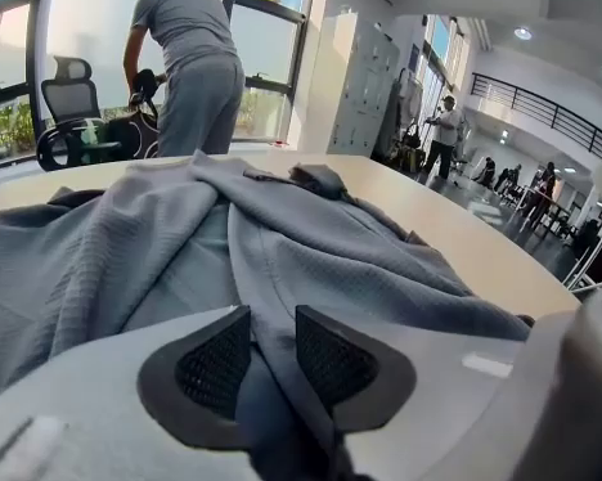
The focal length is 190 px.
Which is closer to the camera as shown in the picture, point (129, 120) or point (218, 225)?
point (218, 225)

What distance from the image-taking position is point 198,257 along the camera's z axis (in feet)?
0.490

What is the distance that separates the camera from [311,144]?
1842mm

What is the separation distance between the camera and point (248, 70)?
1421 millimetres

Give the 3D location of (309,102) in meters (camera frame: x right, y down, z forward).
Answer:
(0.127, -1.402, 1.694)

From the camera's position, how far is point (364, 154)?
2.154m

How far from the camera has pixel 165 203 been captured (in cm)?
14.1

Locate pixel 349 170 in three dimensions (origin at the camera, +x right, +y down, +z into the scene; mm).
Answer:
(133, -184, 498)

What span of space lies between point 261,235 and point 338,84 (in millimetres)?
1872

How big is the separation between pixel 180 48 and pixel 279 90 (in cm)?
158.2

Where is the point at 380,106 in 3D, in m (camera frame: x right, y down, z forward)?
(0.925, -1.437, 1.798)

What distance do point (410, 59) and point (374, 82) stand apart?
5.918 ft

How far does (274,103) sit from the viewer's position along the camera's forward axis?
6.096 feet

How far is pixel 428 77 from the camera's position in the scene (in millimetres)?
3236

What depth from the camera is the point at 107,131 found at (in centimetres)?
60.0

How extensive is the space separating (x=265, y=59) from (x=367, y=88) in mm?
1069

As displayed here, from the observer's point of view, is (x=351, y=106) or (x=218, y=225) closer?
(x=218, y=225)

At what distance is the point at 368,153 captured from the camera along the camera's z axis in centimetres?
218.5

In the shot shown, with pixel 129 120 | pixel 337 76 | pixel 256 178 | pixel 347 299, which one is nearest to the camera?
pixel 347 299

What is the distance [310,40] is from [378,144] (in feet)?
5.532

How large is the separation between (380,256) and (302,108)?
2155 millimetres

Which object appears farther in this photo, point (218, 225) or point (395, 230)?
point (395, 230)

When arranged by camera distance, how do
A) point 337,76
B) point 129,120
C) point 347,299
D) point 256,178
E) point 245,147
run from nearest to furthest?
point 347,299 → point 256,178 → point 129,120 → point 337,76 → point 245,147
